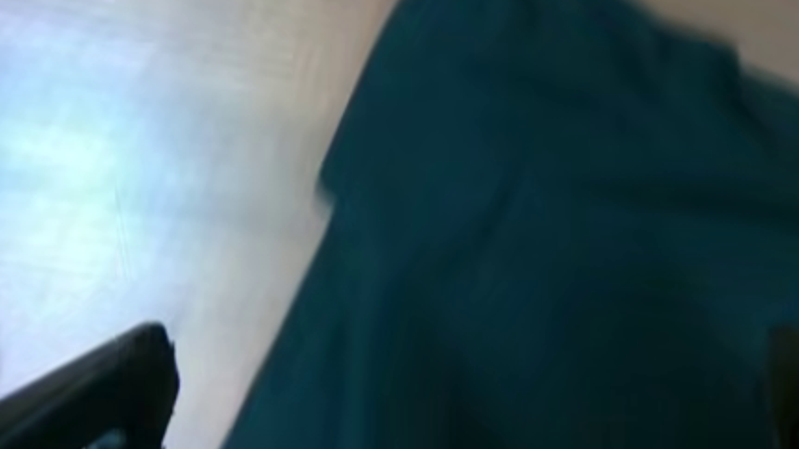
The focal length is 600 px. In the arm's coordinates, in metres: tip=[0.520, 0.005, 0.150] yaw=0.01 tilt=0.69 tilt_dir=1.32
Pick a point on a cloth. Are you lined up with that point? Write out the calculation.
Cloth: at (612, 206)
Spot straight below the gripper: (386, 298)
Gap right in the picture ≈ 0.103 m
Gap up in the picture ≈ 0.041 m
Picture right, in the arm's axes = (cos(yaw), sin(yaw)) = (cos(0.01), sin(0.01)) = (1.000, 0.010)
Picture up, in the arm's axes = (-sin(yaw), cos(yaw)) = (-0.010, 1.000)
Move = gap right × picture right + gap up × picture up = 0.103 × (1.000, 0.010) + 0.041 × (-0.010, 1.000) = (0.103, 0.042) m
New position = tip + move = (0.520, 0.005) + (0.103, 0.042) = (0.623, 0.047) m
Distance to move = √(0.103² + 0.042²) = 0.111 m
Lined up (within 0.02 m)? 0.111 ≥ 0.02, so no
